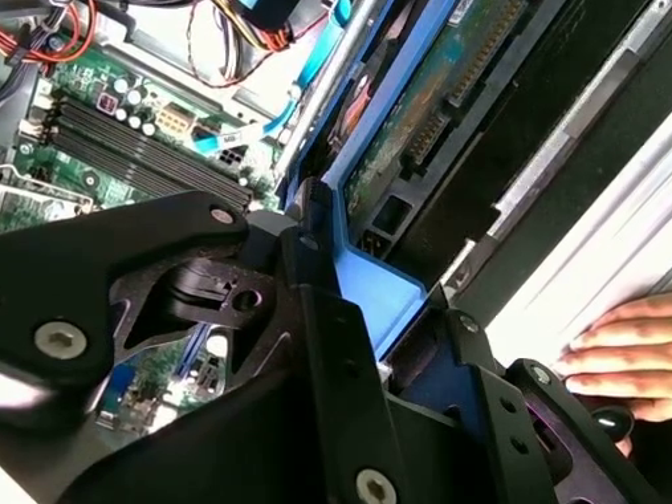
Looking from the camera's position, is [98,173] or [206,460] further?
[98,173]

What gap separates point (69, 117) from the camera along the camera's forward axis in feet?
1.068

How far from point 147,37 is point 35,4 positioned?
63mm

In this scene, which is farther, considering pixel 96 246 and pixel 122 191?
pixel 122 191

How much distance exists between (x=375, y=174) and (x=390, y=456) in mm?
91

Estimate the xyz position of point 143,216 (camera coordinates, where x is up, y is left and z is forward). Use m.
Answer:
(0.007, 0.036, 0.097)

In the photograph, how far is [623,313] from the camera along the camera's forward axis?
0.405m

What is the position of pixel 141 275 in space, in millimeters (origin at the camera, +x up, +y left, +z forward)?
(-4, 33, 88)

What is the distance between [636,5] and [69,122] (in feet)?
1.030

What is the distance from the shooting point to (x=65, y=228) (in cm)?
8.4

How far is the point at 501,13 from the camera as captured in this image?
0.414 feet

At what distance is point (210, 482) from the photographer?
2.46 inches

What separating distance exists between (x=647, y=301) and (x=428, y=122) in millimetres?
348

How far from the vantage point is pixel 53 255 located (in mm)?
78

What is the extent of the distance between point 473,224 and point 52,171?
310 millimetres

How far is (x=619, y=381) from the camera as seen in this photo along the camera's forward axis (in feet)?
1.300

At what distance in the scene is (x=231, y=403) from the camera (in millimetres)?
76

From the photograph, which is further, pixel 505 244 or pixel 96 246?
pixel 505 244

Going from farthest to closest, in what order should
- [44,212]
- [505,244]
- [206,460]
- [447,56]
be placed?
[44,212]
[505,244]
[447,56]
[206,460]

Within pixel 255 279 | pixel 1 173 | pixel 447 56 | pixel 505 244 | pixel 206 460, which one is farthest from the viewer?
pixel 1 173

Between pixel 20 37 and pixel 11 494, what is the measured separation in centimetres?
28.5

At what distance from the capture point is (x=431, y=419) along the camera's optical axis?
92mm

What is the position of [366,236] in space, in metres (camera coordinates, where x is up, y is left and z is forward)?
(0.004, -0.008, 0.143)
